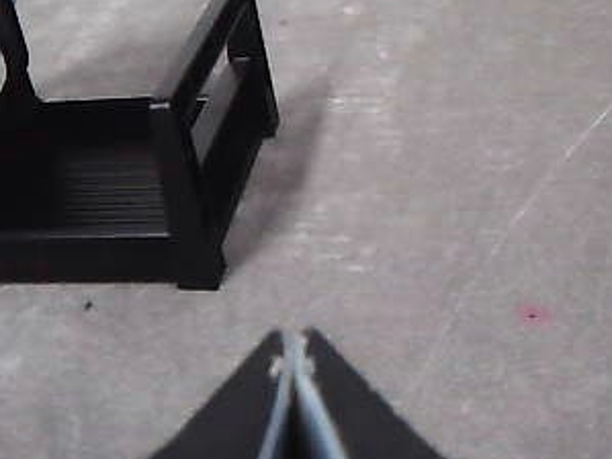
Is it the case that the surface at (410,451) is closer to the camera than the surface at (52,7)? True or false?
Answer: True
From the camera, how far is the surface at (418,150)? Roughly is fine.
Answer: 39 centimetres
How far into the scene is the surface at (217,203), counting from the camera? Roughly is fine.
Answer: 35 centimetres
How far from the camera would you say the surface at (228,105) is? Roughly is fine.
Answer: 37 centimetres
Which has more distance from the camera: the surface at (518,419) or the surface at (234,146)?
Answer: The surface at (234,146)
